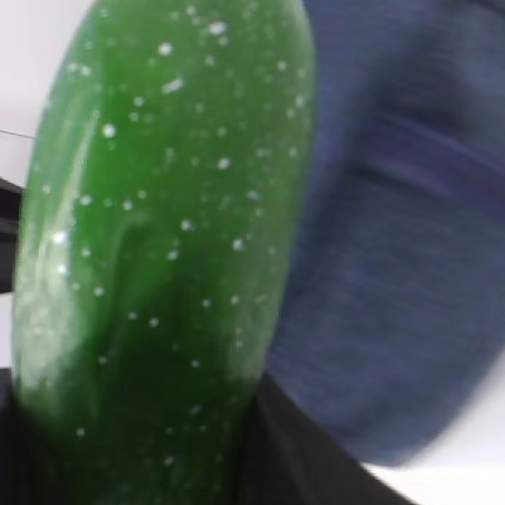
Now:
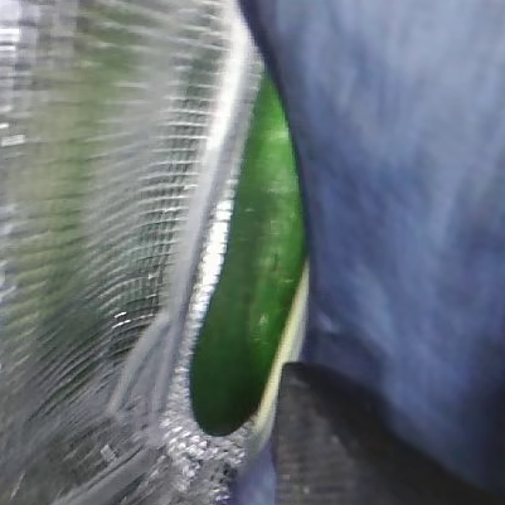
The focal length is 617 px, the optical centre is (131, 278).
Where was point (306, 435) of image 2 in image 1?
on the gripper
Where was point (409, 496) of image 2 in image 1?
on the gripper
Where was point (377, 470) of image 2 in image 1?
on the gripper
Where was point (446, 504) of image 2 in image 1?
on the gripper
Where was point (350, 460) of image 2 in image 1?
on the gripper
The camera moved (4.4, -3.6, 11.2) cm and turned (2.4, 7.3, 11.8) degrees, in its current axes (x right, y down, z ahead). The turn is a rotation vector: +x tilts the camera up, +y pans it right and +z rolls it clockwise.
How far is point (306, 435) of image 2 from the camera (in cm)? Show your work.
Same point in image 1: it moves with the camera, so can't triangulate
Depth by eye ≈ 9.9 cm
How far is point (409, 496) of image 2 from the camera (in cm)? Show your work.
Same point in image 1: it moves with the camera, so can't triangulate
Depth by eye ≈ 7.5 cm
